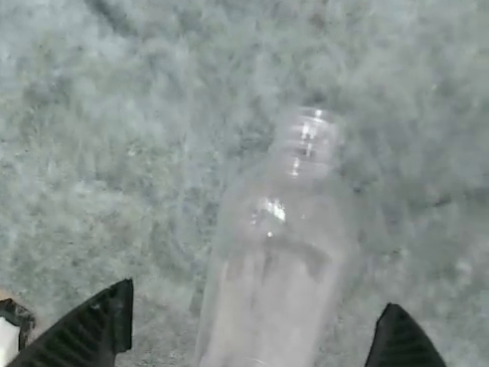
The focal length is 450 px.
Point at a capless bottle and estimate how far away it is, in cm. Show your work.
Location: (290, 215)
Edges: (208, 262), (341, 288)
Apparent size = sqrt((341 - 208)^2 + (288 - 262)^2) = 136 px
True size: about 5.1 cm
Distance = focal length * true size / apparent size = 450 * 5.1 / 136 = 16.9 cm
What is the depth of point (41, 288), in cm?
18.5
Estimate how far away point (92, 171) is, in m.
0.157
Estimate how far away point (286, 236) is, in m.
0.157
